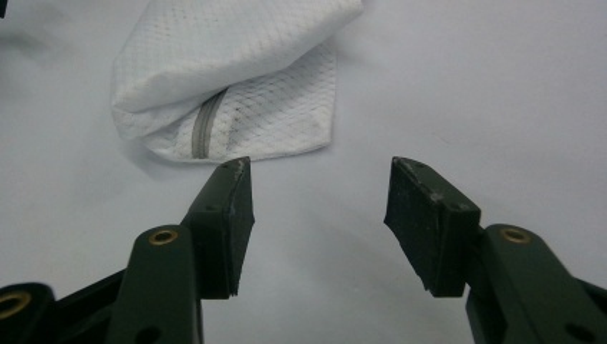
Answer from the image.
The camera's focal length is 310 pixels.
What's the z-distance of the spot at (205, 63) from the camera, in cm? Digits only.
16.6
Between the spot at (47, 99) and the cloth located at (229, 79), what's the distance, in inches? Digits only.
6.2
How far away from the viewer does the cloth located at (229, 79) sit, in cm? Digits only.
17.5
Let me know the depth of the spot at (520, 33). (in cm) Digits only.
20.2
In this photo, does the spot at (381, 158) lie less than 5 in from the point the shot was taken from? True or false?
False
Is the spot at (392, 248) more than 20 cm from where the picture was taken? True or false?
False
